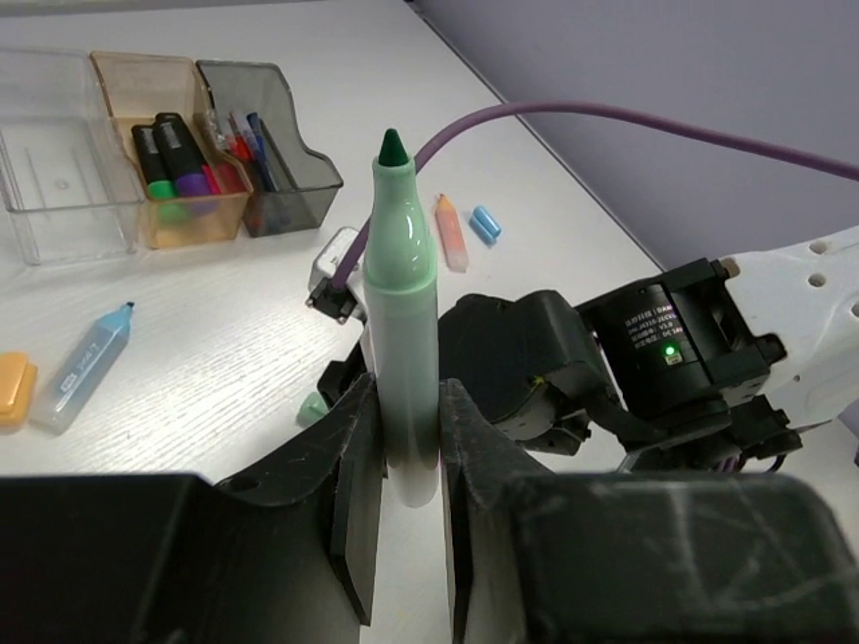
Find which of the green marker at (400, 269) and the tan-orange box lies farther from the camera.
It's the tan-orange box.
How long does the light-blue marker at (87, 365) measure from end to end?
Approximately 10.0 centimetres.
